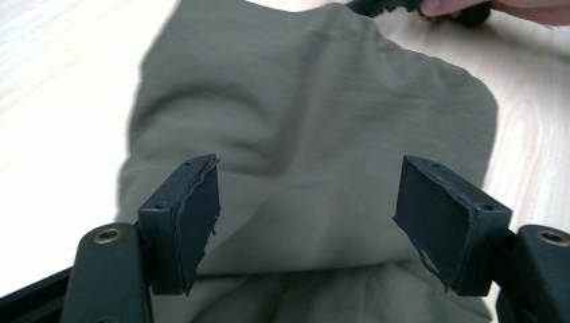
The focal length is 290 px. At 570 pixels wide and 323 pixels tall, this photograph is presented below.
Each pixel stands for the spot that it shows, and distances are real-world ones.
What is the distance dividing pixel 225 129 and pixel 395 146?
10.1 centimetres

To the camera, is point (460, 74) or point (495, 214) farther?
point (460, 74)

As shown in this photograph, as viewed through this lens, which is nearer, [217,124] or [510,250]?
[510,250]

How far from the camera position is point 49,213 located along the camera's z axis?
0.19 m

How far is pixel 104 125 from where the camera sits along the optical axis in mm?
224

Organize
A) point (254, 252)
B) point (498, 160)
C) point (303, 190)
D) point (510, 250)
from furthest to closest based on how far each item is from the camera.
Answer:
point (498, 160), point (303, 190), point (254, 252), point (510, 250)

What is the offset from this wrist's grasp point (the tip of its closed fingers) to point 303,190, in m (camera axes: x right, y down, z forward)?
(0.001, 0.009, 0.052)

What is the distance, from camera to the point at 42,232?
18.3cm

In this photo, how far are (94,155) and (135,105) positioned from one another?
60 millimetres

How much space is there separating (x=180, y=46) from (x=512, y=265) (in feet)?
0.60

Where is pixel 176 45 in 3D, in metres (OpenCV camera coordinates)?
(-0.065, -0.070, 0.174)

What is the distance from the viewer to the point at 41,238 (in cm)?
18.1

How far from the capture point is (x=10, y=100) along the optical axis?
23.1 cm

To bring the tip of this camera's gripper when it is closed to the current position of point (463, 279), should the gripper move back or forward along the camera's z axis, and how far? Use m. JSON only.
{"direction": "back", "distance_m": 0.042}

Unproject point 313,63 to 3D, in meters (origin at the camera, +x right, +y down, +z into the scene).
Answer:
(0.018, -0.061, 0.182)

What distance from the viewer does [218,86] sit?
167mm

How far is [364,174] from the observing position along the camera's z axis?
6.77 inches

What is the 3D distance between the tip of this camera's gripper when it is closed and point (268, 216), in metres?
0.05

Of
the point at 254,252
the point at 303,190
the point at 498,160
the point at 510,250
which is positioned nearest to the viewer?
the point at 510,250

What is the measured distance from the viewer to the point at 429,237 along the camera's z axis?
8.5 centimetres

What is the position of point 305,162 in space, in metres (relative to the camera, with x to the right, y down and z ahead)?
(0.012, 0.000, 0.174)

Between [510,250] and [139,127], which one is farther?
[139,127]

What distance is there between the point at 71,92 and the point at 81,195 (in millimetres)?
98

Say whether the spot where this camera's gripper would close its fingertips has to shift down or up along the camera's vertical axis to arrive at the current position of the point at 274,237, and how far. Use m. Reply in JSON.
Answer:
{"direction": "down", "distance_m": 0.032}

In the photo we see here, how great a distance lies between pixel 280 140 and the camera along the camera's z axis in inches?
6.61

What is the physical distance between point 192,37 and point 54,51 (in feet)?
0.57

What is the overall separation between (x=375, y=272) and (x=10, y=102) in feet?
0.97
